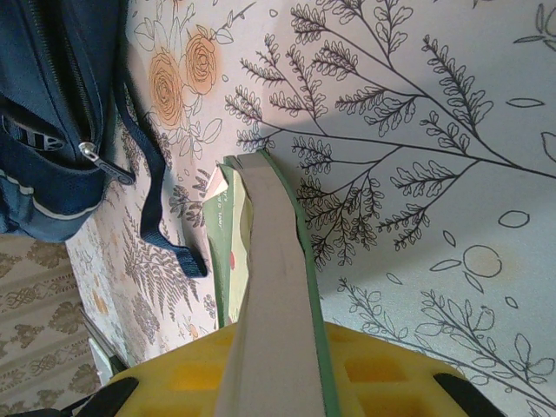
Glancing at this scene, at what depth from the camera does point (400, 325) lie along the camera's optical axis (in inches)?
4.37

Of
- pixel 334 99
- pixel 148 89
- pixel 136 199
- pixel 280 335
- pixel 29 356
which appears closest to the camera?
pixel 280 335

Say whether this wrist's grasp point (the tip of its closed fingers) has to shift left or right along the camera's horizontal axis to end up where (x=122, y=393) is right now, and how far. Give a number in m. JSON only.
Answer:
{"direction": "left", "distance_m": 0.029}

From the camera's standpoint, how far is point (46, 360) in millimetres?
643

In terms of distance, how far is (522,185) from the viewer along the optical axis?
7.6cm

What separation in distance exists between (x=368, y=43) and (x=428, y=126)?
0.096 feet

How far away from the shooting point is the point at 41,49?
0.18 meters

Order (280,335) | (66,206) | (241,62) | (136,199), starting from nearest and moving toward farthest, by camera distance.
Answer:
(280,335) < (241,62) < (136,199) < (66,206)

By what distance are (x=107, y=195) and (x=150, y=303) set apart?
0.11m

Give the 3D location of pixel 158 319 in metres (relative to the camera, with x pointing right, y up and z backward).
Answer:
(-0.110, -0.100, -0.304)

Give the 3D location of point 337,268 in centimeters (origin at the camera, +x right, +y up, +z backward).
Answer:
(2.1, -2.2, -12.5)

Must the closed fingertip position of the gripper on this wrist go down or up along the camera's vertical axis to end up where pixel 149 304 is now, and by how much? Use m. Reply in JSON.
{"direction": "down", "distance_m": 0.053}

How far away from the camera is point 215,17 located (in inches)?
5.54

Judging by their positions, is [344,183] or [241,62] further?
[241,62]

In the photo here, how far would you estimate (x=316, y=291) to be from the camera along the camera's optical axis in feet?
0.25

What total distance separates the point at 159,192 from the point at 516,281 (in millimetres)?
182

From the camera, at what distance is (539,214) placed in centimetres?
7.5

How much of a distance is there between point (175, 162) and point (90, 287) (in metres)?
0.41

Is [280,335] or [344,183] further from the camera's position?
[344,183]

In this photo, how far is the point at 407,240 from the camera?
0.10m

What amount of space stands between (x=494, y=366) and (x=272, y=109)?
10.8cm

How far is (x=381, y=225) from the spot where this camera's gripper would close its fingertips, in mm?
45

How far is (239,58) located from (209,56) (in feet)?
0.07

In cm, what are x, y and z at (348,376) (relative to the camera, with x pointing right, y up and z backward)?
(1.4, -3.4, -6.9)

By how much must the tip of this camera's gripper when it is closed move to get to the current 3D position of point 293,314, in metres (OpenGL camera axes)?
(0.001, 0.014, 0.024)

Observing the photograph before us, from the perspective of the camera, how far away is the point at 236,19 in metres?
0.13

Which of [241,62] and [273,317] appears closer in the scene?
[273,317]
